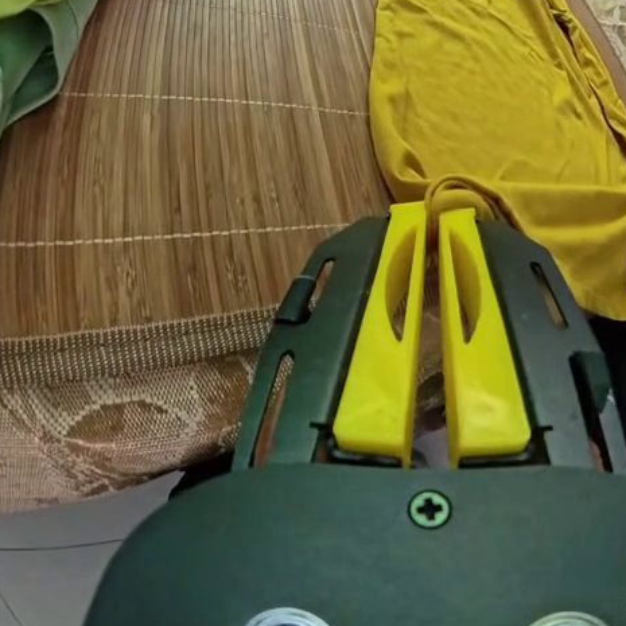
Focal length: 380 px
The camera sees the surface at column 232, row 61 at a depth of 0.231 m.
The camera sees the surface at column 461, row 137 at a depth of 0.301 m.
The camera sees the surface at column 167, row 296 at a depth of 0.198 m.
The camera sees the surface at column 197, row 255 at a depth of 0.207 m.
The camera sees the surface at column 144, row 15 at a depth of 0.208 m.
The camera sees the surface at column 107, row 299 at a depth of 0.186 m.
